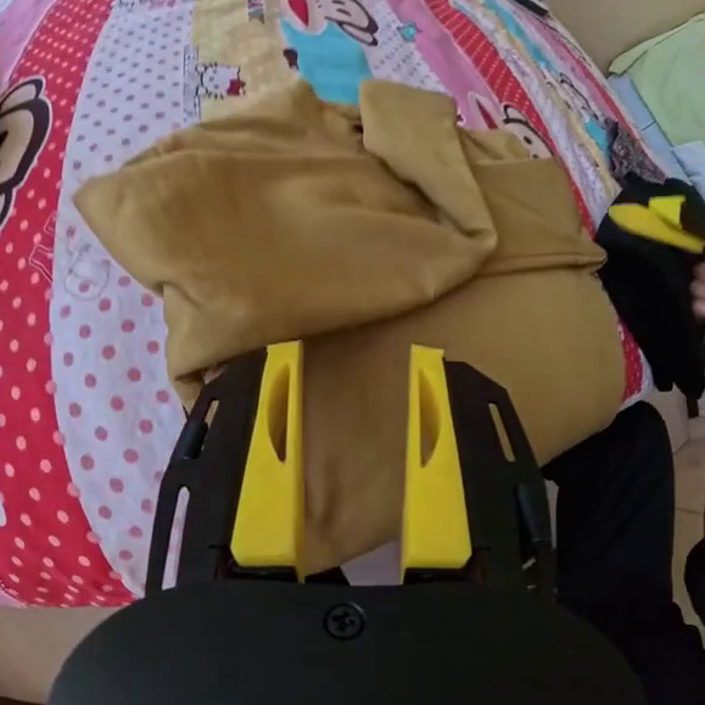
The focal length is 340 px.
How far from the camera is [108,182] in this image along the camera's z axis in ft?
0.539

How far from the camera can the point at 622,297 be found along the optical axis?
0.401 m

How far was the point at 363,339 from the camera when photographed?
0.789 ft

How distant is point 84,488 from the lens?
16.3 cm

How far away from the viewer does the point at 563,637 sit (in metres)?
0.040

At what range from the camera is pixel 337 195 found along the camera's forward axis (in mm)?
237

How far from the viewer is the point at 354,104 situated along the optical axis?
0.999ft

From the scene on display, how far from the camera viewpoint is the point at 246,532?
65 millimetres

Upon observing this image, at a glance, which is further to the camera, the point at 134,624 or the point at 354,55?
the point at 354,55

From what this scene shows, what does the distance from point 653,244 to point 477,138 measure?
0.294 meters

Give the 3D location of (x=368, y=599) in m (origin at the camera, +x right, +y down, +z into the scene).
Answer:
(0.002, 0.041, 0.049)

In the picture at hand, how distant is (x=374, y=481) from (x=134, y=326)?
0.623 feet

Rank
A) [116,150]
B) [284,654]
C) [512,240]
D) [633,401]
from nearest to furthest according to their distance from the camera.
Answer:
[284,654], [116,150], [512,240], [633,401]

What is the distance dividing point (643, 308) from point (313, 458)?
19.69 inches

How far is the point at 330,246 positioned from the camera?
0.222 metres

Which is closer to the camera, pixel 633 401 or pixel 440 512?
pixel 440 512

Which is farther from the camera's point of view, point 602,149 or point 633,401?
point 602,149

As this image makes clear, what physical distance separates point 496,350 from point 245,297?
0.688 feet

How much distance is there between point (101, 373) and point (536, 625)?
235 millimetres

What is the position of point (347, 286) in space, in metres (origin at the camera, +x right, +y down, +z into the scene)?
(-0.003, -0.042, 0.220)

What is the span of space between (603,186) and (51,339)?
82.2 centimetres

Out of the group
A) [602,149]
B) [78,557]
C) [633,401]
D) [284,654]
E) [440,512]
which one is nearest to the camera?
[284,654]

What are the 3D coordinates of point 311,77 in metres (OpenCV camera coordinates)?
(-0.049, -0.312, 0.317)
